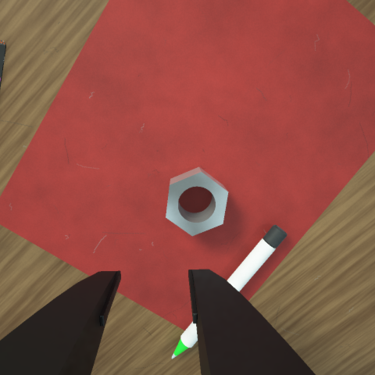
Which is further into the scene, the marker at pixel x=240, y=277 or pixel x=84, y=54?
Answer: marker at pixel x=240, y=277
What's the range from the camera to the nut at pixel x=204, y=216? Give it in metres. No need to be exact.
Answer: 0.19
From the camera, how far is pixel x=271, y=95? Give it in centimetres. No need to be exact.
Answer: 18
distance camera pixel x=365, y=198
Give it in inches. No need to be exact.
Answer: 8
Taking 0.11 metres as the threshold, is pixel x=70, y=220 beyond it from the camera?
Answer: yes
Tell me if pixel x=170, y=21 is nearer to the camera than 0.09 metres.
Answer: no
